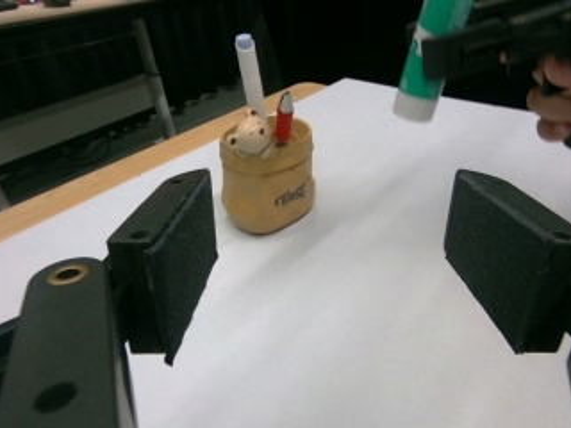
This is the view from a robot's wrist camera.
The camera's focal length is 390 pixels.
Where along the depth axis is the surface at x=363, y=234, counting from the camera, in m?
It's about 0.33m away.
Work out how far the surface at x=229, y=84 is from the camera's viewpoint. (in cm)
269cm.
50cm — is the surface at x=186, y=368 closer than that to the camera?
yes
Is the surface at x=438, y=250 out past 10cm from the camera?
yes
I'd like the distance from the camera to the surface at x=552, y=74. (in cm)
Maybe 20cm.
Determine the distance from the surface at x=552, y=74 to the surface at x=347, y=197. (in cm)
Close to 20cm.
